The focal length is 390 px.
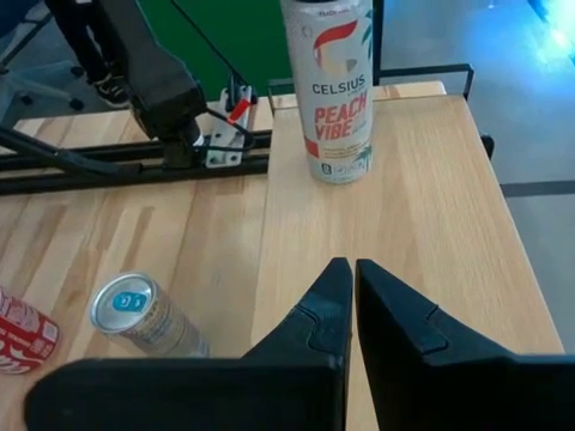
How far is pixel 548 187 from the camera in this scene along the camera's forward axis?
1.443m

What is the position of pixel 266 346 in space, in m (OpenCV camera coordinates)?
(-0.003, 0.021, 0.062)

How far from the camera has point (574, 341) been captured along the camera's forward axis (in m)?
1.077

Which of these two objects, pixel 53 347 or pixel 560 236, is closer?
pixel 53 347

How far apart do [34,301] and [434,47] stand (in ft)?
7.810

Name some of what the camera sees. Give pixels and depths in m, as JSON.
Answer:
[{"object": "shelf", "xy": [421, 216], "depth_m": 0.301}, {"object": "tall white can", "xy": [337, 89], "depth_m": 0.272}]

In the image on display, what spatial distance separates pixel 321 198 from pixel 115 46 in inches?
12.17

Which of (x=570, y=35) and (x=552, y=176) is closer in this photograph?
(x=552, y=176)

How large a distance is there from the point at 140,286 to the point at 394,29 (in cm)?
262.3

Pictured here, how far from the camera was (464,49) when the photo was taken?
7.126ft

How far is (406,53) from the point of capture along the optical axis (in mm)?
2238

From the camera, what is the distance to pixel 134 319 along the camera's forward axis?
12.01 inches

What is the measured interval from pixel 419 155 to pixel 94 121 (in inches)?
23.98

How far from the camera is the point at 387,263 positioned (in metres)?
0.280

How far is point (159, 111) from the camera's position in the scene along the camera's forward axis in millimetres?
482

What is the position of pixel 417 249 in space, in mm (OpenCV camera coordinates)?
(97, 25, 283)

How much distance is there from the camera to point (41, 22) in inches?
108.75

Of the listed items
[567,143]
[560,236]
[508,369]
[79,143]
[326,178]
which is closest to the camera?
[508,369]
